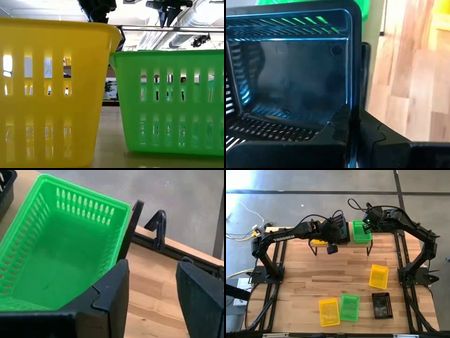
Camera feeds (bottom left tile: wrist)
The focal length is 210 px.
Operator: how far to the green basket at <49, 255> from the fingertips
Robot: 19.2 cm
